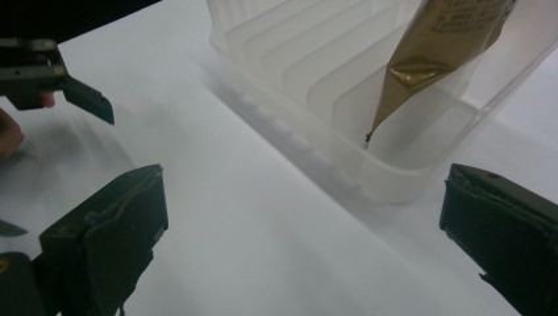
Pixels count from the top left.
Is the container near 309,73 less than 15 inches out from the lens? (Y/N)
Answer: Y
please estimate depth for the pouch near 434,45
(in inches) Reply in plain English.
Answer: The z-distance from the camera to the pouch near 434,45 is 5.4 inches.
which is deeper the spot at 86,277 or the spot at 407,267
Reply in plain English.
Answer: Of the spot at 86,277 and the spot at 407,267, the one sitting further away is the spot at 407,267.
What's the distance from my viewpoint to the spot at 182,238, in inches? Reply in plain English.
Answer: Looking through the camera, the spot at 182,238 is about 8.0 inches away.
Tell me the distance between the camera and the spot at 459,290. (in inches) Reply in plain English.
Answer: Along the camera's viewing axis, the spot at 459,290 is 6.3 inches out.
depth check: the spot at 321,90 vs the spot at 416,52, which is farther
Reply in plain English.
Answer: As for the spot at 321,90 and the spot at 416,52, the farther away is the spot at 321,90.
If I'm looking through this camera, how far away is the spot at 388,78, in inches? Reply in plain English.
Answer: As far as I can tell, the spot at 388,78 is 6.6 inches from the camera.
